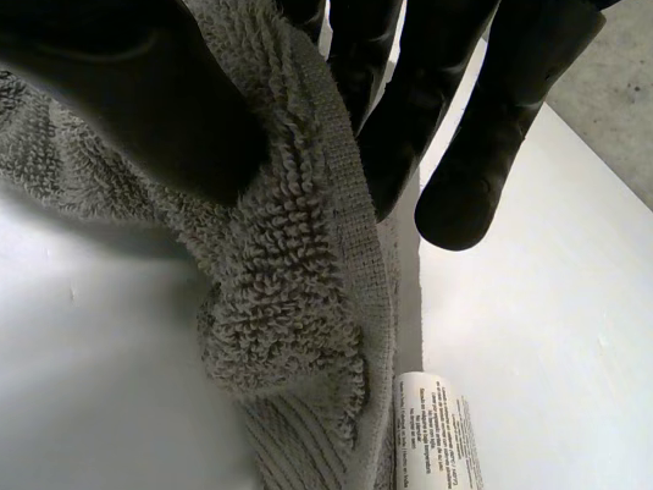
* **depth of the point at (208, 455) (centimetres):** 14
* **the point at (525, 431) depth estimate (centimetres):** 23
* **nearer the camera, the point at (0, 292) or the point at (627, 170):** point at (0, 292)
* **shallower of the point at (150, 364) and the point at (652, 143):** point at (150, 364)
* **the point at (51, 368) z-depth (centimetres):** 13
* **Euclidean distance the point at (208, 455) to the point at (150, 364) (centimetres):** 3
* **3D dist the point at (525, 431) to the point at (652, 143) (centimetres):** 51
